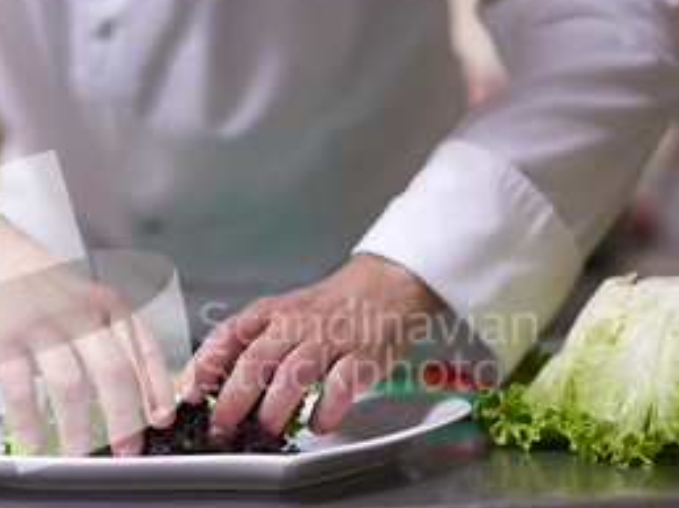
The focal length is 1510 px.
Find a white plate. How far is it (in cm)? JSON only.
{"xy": [203, 472], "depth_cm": 77.4}
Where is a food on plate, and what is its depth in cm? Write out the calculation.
Location: (172, 435)
Endpoints: (3, 435), (303, 425)
Size in pixels = √((303 - 3)² + (435 - 425)²) = 300 px
Real size ≈ 15.7 cm
Distance from the camera = focal length · real size / size in pixels = 1510 · 15.7 / 300 = 79.0 cm
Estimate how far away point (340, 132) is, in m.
1.104
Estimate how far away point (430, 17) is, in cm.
111.5
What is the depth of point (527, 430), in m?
0.865
